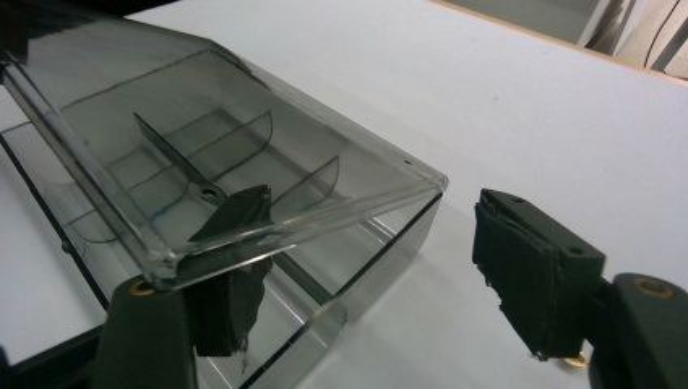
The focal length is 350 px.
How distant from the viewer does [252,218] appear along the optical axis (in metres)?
0.079

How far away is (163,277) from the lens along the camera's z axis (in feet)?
0.205

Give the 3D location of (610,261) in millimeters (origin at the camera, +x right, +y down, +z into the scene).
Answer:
(137, 35, 180)

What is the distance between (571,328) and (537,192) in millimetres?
161

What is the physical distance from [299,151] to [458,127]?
0.378 feet

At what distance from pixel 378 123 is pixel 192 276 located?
0.678ft

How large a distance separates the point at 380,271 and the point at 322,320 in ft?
0.119

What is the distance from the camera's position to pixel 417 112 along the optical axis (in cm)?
26.2

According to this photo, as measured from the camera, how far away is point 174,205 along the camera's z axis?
0.197 m

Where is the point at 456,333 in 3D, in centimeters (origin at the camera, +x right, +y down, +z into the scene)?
(5.0, 6.1, 15.5)

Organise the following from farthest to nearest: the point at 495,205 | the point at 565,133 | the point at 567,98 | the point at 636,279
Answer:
1. the point at 567,98
2. the point at 565,133
3. the point at 495,205
4. the point at 636,279

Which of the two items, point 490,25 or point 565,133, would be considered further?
point 490,25

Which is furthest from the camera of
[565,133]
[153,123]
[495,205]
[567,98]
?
[567,98]

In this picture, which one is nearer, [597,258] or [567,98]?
[597,258]

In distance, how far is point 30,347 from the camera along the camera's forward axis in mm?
150

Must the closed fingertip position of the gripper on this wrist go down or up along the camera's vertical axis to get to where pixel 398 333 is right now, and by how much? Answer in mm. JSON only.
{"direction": "down", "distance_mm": 54}

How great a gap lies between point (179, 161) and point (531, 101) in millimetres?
258

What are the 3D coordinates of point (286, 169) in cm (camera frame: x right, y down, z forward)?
(-3.5, -1.5, 21.7)

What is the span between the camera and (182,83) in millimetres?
225

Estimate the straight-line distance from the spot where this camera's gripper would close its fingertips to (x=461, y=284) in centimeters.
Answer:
8.4

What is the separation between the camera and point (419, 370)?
0.145 metres

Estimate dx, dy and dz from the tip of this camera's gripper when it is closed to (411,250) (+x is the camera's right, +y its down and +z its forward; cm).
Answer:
(2.3, 2.0, 5.4)

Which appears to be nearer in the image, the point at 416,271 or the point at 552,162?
the point at 416,271

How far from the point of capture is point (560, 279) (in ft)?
0.223

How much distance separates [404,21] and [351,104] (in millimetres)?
161

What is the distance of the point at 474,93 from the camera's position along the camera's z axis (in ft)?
0.921

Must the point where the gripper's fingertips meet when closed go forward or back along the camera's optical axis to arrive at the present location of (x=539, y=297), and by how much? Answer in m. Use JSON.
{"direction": "back", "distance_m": 0.039}
